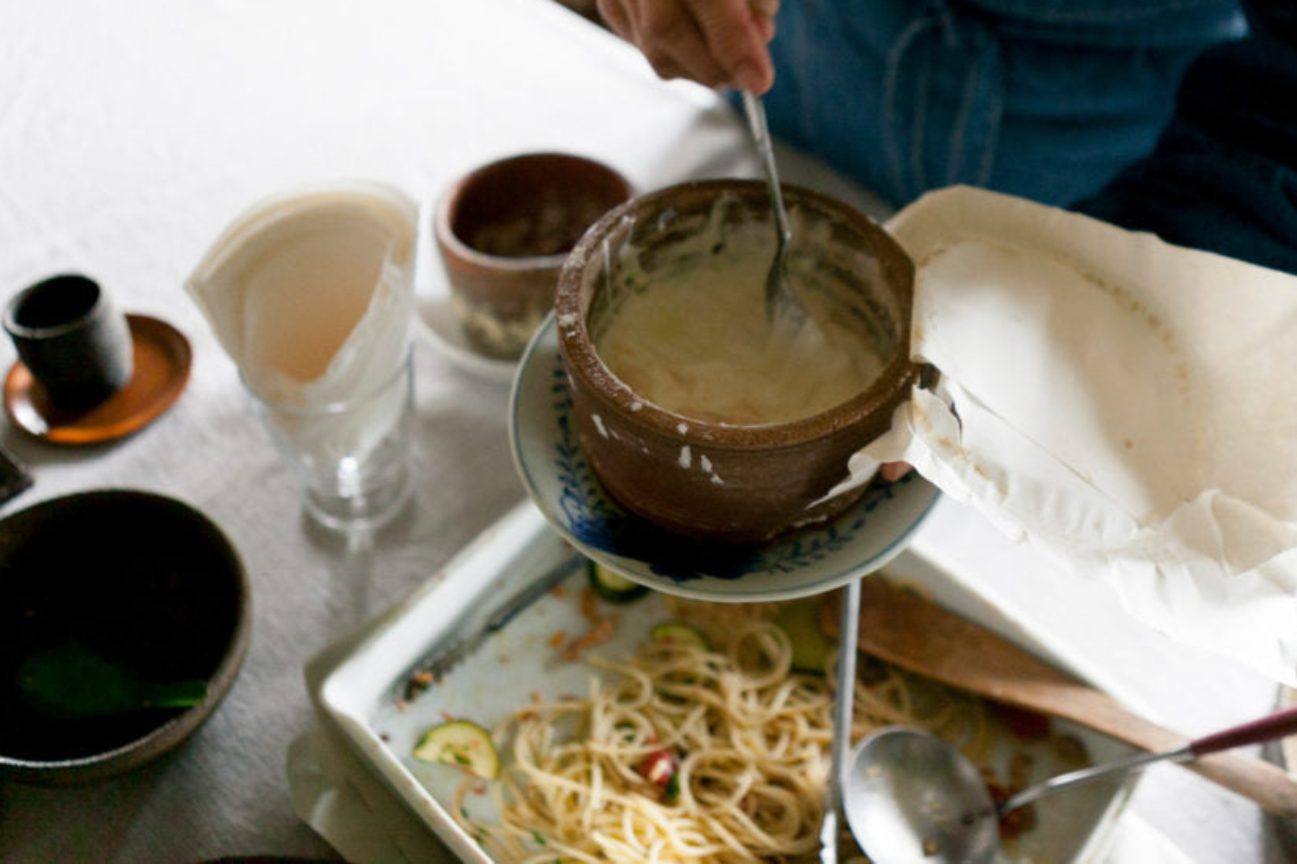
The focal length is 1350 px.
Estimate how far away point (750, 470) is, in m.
0.507
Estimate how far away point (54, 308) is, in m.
0.697
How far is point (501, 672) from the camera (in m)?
0.634
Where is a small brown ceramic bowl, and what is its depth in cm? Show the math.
Location: (727, 453)
Opposite edges: (687, 533), (788, 188)
Span in pixels = √((788 − 687)² + (533 − 188)²) = 359 px
True span ≈ 14.3 cm
Depth = focal length × true span / span in pixels = 1350 × 14.3 / 359 = 53.8 cm
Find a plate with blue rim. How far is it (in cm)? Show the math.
Location: (678, 551)
Opposite edges: (511, 448), (872, 571)
Span in pixels = √((872 − 511)² + (571 − 448)²) = 381 px
True span ≈ 15.6 cm
Depth = focal length × true span / span in pixels = 1350 × 15.6 / 381 = 55.3 cm
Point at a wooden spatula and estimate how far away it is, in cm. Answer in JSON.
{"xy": [1033, 683], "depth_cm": 61.7}
